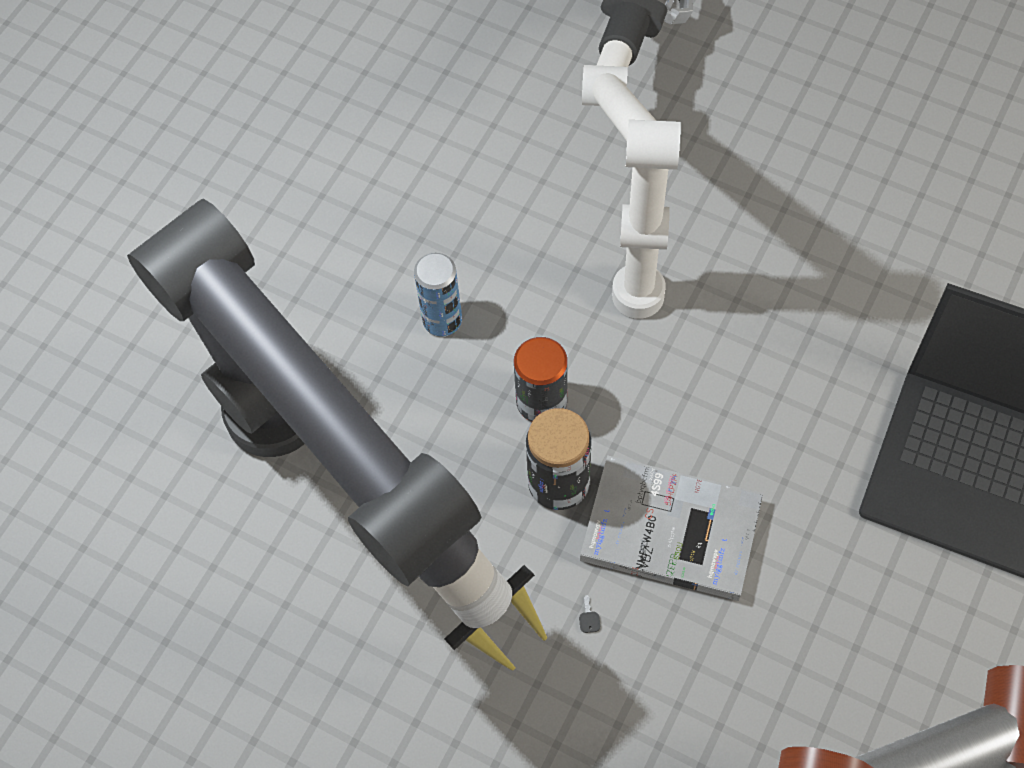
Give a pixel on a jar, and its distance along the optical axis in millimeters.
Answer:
[558, 459], 1721 millimeters

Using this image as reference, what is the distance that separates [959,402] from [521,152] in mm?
686

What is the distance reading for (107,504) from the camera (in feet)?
6.144

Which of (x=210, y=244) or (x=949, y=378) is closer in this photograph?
(x=210, y=244)

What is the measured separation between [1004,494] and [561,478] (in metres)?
0.555

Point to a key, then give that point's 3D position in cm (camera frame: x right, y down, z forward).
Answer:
(589, 618), at (9.3, 28.2, 178.5)

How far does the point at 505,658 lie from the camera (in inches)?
65.31

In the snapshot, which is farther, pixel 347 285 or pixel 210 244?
pixel 347 285

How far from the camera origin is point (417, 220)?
204.4 cm

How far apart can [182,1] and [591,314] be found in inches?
31.90

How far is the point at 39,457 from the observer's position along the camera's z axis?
1904mm

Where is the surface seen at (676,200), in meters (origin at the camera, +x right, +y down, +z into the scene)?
(0.227, -0.253, 2.046)

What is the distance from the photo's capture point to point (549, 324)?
1967 millimetres

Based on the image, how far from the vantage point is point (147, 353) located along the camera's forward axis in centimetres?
196.6

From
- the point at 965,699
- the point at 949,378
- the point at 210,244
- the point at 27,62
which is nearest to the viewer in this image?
the point at 210,244

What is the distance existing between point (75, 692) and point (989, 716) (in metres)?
1.037

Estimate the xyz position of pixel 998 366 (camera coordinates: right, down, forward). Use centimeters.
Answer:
(59.6, -2.1, 182.0)

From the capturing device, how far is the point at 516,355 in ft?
5.945

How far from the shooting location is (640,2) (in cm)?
203.3
